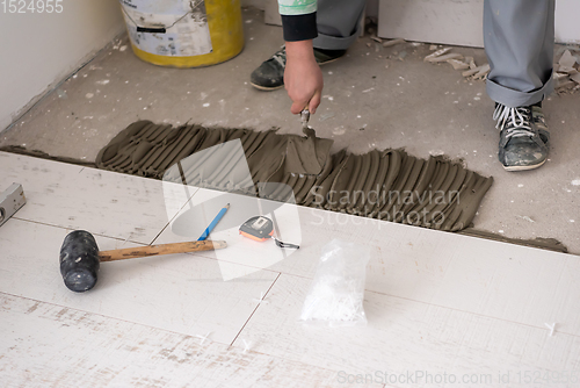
Quick check: width of the black sneaker near [277, 65] (cm)?
=> 9 cm
Tell me how far into the scene the rubber mallet sits, measured from the camera. [cm]
=> 162 cm
What's the physical length of the rubber mallet (cm)?
=> 31 cm
How far off is the black sneaker near [277, 65] from whoever took this picture (cm)?
=> 224 cm
